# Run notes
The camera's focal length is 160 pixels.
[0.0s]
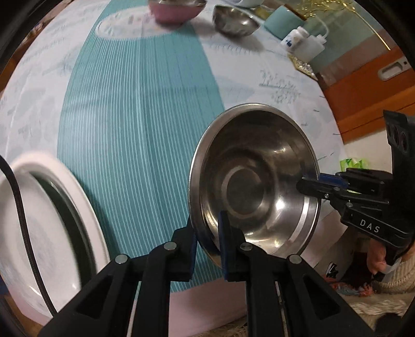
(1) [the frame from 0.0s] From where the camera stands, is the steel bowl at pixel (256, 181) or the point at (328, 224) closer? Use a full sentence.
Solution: Checking the steel bowl at pixel (256, 181) against the point at (328, 224), the one with less depth is the steel bowl at pixel (256, 181).
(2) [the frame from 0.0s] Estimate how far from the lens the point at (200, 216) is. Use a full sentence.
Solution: From the lens, the point at (200, 216) is about 94 mm away.
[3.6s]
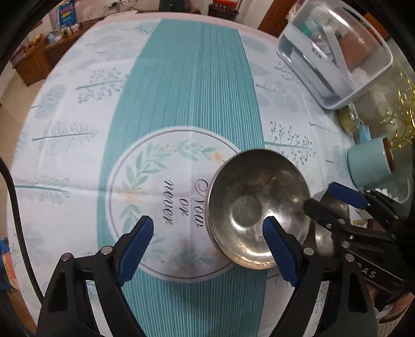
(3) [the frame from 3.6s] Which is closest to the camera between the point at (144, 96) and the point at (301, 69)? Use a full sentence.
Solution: For the point at (144, 96) versus the point at (301, 69), closer to the camera is the point at (144, 96).
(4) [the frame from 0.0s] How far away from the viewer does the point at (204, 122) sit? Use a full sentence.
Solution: From the lens, the point at (204, 122) is about 192 mm away.
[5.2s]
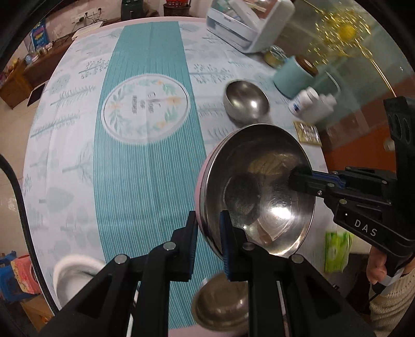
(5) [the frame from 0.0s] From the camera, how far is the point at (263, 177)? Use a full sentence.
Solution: The point at (263, 177) lies at roughly 171 mm from the camera.
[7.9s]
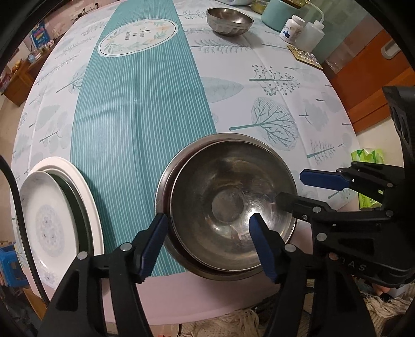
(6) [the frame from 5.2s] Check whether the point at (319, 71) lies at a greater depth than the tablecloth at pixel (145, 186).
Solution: Yes
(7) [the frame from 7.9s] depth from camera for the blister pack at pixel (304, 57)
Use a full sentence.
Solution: By my estimate, the blister pack at pixel (304, 57) is 288 mm from the camera.
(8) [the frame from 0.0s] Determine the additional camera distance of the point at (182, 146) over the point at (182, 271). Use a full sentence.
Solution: Measured from the camera, the point at (182, 146) sits behind the point at (182, 271) by 113 mm.
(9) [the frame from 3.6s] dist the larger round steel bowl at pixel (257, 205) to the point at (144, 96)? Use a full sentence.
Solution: The estimated distance from the point at (144, 96) to the larger round steel bowl at pixel (257, 205) is 214 mm.
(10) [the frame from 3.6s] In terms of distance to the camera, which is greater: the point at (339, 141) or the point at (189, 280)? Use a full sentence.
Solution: Between the point at (189, 280) and the point at (339, 141), the one that lies farther from the camera is the point at (339, 141).
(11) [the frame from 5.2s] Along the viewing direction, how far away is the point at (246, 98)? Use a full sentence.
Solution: The distance between the lens and the point at (246, 98) is 325 mm.
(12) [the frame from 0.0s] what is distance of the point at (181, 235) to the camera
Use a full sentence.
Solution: Looking through the camera, the point at (181, 235) is about 89 mm away.
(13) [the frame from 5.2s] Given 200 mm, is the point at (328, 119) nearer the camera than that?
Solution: No
